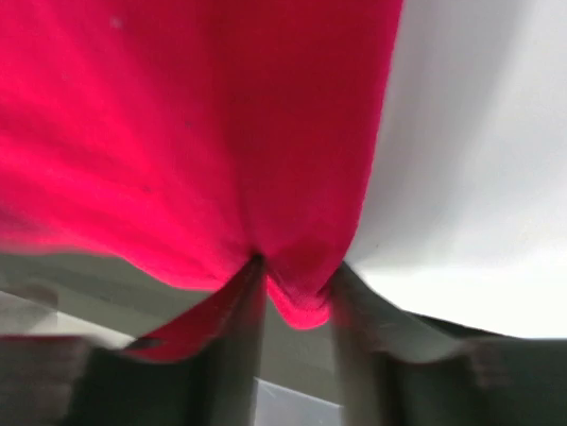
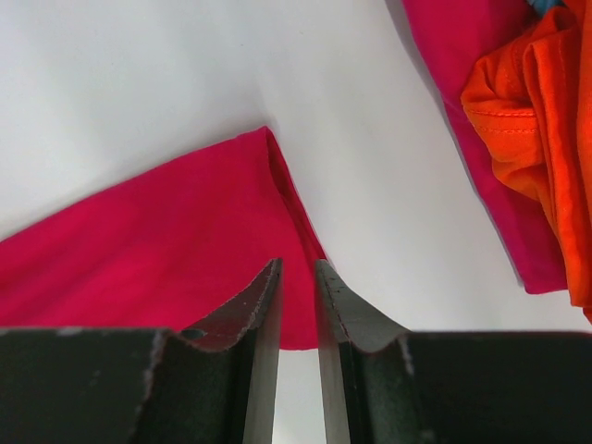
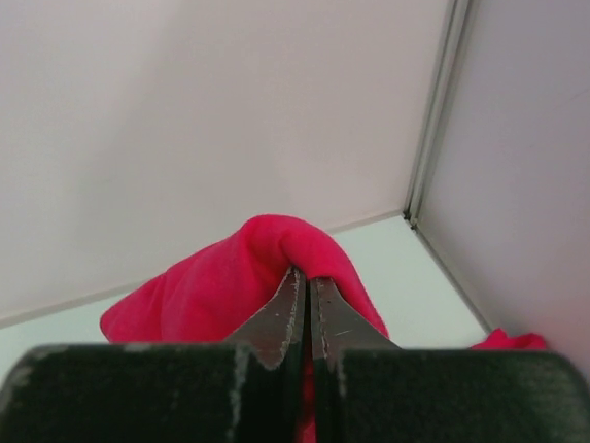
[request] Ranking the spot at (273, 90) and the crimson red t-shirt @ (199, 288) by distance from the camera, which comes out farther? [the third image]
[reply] the spot at (273, 90)
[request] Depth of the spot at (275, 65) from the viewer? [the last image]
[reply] The camera is 55.1 cm from the spot at (275, 65).
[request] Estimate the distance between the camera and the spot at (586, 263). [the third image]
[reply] Estimated at 49.1 cm.
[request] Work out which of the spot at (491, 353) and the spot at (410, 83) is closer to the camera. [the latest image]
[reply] The spot at (491, 353), it seems.
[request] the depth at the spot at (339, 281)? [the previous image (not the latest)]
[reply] Roughly 11.6 cm.
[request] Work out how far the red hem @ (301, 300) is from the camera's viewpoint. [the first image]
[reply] 14.8 cm, roughly.
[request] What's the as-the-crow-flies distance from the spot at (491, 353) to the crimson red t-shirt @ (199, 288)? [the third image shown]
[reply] I'd say 13.1 cm.
